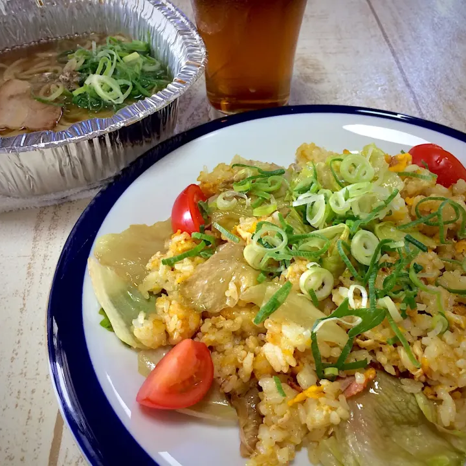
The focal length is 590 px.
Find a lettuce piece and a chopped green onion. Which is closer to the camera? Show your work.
Lettuce piece: at (296, 312), depth ≈ 24.6 cm
Chopped green onion: at (439, 217), depth ≈ 27.3 cm
Depths: 24.6 < 27.3
Closer: lettuce piece
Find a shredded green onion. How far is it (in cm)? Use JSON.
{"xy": [353, 332], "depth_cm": 23.8}
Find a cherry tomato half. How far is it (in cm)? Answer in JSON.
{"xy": [178, 377], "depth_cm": 23.1}
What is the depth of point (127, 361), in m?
0.25
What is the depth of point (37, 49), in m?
0.44
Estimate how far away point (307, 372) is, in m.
0.24
